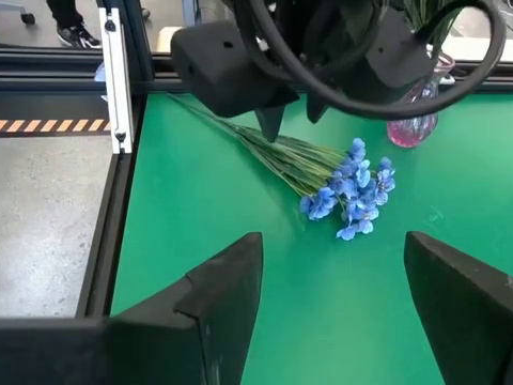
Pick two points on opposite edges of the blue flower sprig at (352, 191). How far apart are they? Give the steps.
Physical size ≈ 6.2 cm
Endpoints: (332, 173), (377, 214)
Apparent size = sqrt((377 - 332)^2 + (214 - 173)^2) = 61 px
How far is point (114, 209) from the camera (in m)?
0.33
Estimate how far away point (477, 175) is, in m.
0.42
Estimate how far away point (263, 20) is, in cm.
16.2
